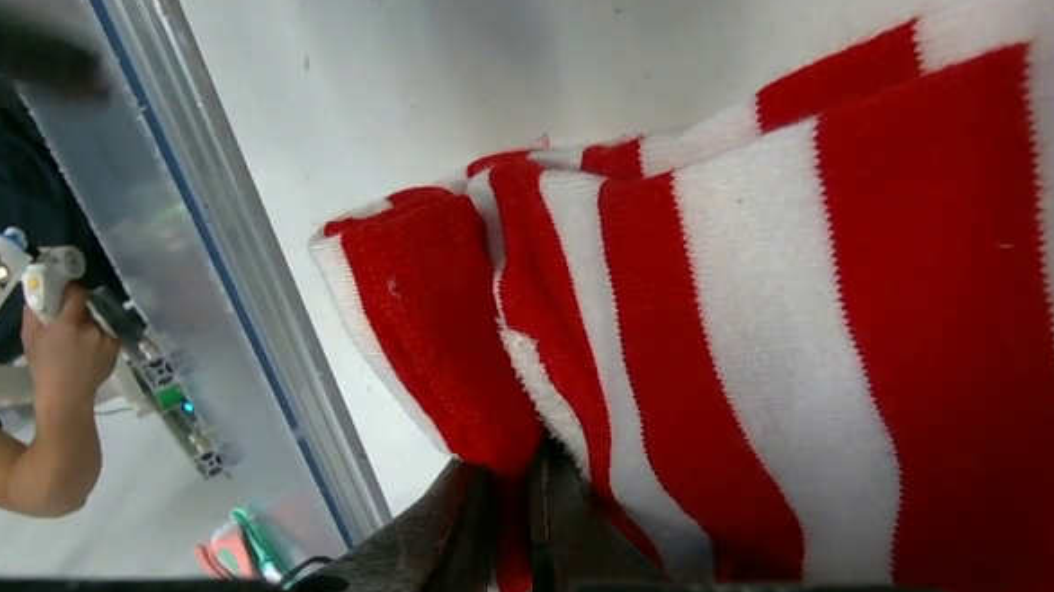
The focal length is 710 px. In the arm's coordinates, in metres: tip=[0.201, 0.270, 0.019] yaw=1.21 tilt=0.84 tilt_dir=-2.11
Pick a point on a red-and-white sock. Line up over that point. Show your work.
Red-and-white sock: at (799, 321)
Going straight down, the gripper lands at: (547, 429)
Error right in the picture ≈ 0.053 m
Error up in the picture ≈ 0.069 m
Picture right, in the arm's axes = (cos(yaw), sin(yaw)) = (cos(1.21), sin(1.21)) = (0.353, 0.936)
Picture up, in the arm's axes = (-sin(yaw), cos(yaw)) = (-0.936, 0.353)
Move = error right × picture right + error up × picture up = 0.053 × (0.353, 0.936) + 0.069 × (-0.936, 0.353) = (-0.046, 0.074) m
Target = tip + move = (0.201, 0.270) + (-0.046, 0.074) = (0.155, 0.344) m
Distance to move = √((-0.046)² + 0.074²) = 0.087 m
Lined up before the move (within 0.02 m)? 0.087 ≥ 0.02, so no
